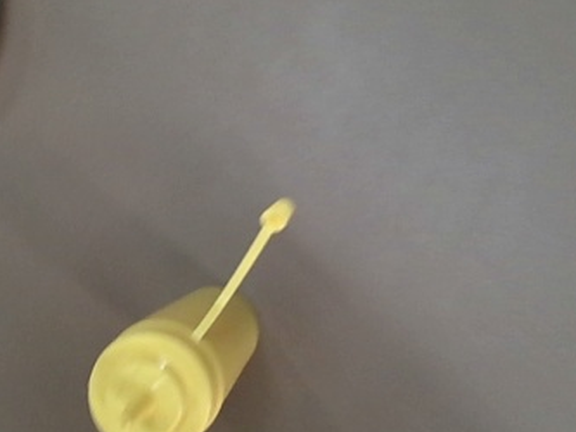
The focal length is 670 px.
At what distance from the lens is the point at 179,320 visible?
1.135 feet

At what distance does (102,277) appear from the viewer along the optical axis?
1.560ft

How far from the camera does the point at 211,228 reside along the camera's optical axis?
0.47 metres

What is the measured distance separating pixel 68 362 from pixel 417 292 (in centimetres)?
25.6

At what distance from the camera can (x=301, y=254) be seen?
465mm

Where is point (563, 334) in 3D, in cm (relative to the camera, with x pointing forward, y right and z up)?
(45.3, 17.8, -7.8)

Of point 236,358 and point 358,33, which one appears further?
point 358,33

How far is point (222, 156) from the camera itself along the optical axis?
468 mm

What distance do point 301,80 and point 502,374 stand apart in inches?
9.38

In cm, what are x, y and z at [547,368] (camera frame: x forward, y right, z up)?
(45.4, 16.9, -10.1)

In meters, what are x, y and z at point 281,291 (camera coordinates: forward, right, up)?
(0.466, -0.006, -0.052)

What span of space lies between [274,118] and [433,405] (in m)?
0.22

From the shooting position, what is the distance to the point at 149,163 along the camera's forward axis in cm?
47.1

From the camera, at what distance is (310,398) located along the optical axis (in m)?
0.47

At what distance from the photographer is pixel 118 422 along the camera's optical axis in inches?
11.82

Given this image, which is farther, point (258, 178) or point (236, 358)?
point (258, 178)

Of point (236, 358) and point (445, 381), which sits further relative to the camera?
point (445, 381)

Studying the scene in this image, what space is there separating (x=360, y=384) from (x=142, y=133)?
232mm

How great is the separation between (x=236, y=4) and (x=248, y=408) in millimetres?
283

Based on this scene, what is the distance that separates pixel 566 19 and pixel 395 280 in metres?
0.20

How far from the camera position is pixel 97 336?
47.7 cm
